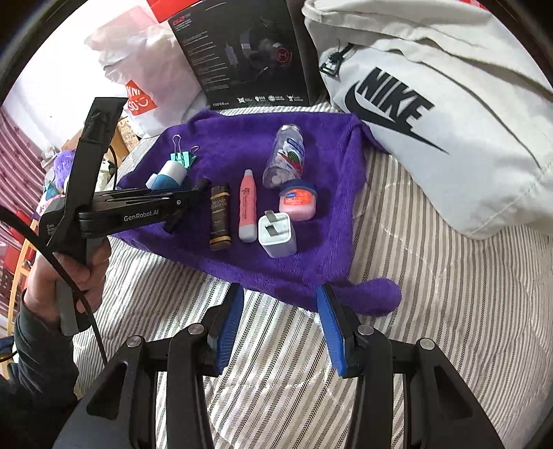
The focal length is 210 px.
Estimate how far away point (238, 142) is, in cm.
28.1
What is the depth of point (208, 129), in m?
0.29
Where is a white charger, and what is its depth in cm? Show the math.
Position in the image: (275, 229)
Opposite edges: (258, 236), (294, 231)
Size in the image = sqrt((294 - 258)**2 + (236 - 231)**2) = 36 px
Real size ~ 2.9 cm
Distance = focal length * real size / size in the image = 210 * 2.9 / 36 = 16.9 cm
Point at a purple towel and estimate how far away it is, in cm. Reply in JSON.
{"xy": [235, 144], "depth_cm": 28.1}
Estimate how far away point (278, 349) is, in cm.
15.5
